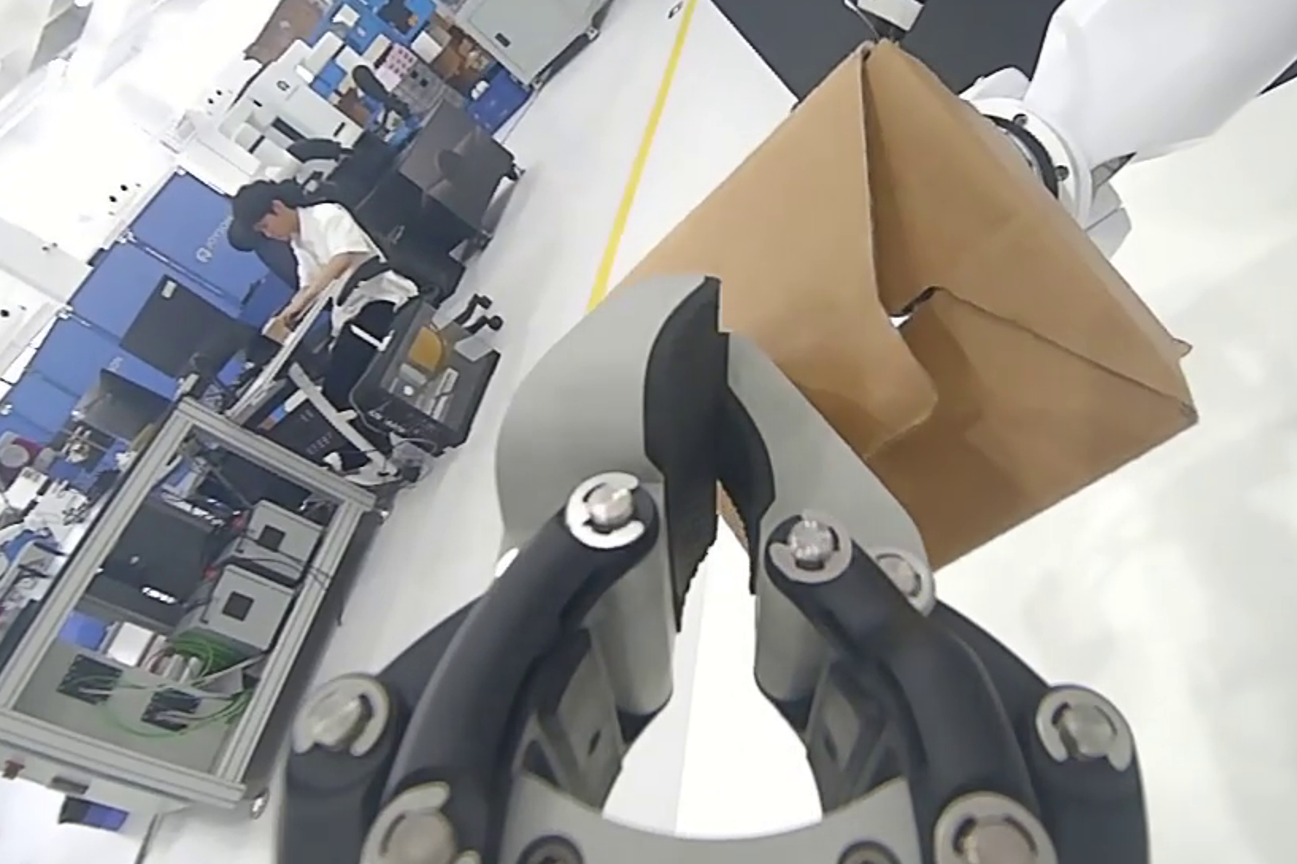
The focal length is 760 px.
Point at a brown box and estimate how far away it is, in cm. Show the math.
Pixel: (886, 246)
Endpoints: (759, 148), (1091, 481)
Apparent size = √((1091 − 759)² + (481 − 148)²) = 470 px
Real size ≈ 9.1 cm
Depth = focal length × real size / apparent size = 760 × 9.1 / 470 = 14.7 cm
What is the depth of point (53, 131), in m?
6.096
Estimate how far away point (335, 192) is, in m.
4.091
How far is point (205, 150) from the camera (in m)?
6.515
